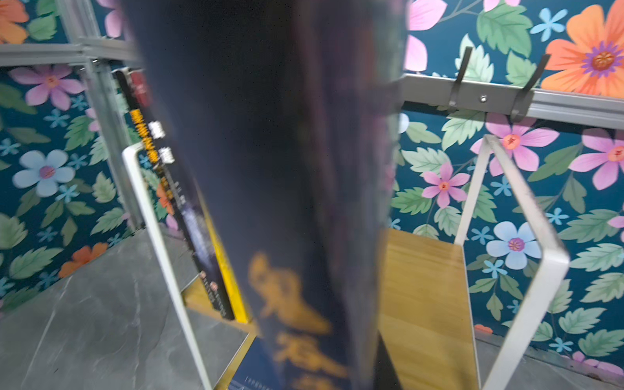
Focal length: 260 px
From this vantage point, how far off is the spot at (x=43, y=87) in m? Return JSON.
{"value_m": 0.55}

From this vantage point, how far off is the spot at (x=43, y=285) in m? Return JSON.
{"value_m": 0.64}

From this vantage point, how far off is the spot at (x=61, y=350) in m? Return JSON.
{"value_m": 0.48}

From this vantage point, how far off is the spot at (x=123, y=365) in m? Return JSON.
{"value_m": 0.46}

